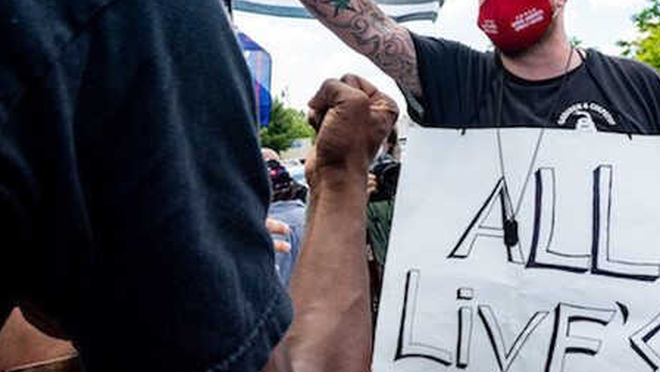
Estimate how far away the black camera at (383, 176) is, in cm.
307.2
